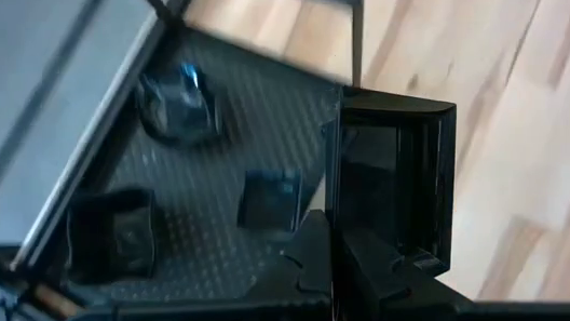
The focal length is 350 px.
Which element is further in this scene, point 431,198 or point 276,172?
point 276,172

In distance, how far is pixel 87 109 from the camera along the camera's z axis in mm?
1470

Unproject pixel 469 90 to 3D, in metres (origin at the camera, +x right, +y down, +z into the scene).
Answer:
(0.183, -0.070, 0.338)

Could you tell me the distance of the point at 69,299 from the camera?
0.365 meters

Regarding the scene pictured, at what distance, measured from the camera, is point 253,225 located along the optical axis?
33.8 cm

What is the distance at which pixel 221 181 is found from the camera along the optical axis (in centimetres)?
36.7

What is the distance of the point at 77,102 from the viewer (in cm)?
149.0

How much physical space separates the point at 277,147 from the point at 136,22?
1.430 m

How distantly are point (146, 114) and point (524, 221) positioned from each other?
380mm

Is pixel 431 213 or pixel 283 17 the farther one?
pixel 283 17

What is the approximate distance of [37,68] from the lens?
62.06 inches

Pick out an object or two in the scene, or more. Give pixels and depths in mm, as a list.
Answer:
- square black mini plate [394, 181]: 128 mm

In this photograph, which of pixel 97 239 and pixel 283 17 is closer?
pixel 97 239

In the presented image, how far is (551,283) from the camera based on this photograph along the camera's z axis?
28.7 centimetres

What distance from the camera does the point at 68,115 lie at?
4.874ft

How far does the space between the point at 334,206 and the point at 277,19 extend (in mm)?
346

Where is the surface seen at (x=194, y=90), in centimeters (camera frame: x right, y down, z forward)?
(-9.5, -7.4, 37.8)

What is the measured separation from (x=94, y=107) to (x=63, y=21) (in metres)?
0.475
